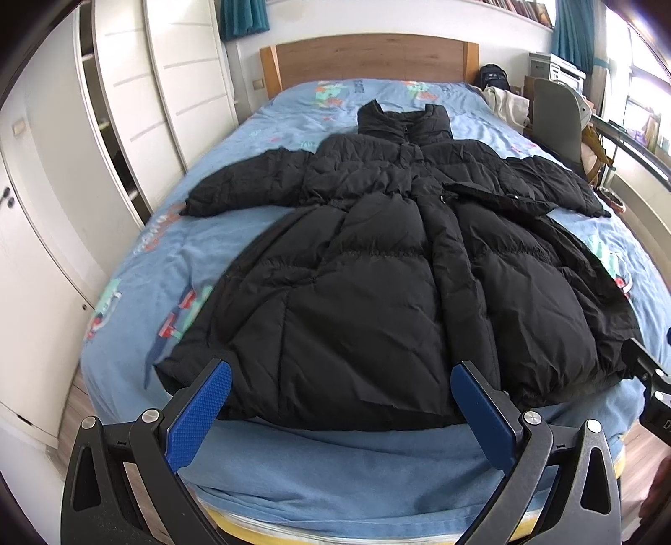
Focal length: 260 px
Input: What depth does the camera see point (285, 72) at, in centimeters? Round it. Use a full sentence.
Output: The camera sees point (285, 72) at a depth of 136 centimetres.
Input: What depth does the camera see point (404, 299) at, in centimeters? Round it. Use a full sentence.
Output: The camera sees point (404, 299) at a depth of 23 centimetres.
Input: What depth does the camera see point (259, 345) at, in centimeters? Round it. Use a full sentence.
Output: The camera sees point (259, 345) at a depth of 22 centimetres.
Input: What depth does the camera see point (395, 449) at, in centimeters? Round it. Use a full sentence.
Output: The camera sees point (395, 449) at a depth of 22 centimetres.
Input: What depth does the camera see point (402, 189) at, in centimeters? Round it. Use a full sentence.
Output: The camera sees point (402, 189) at a depth of 37 centimetres.
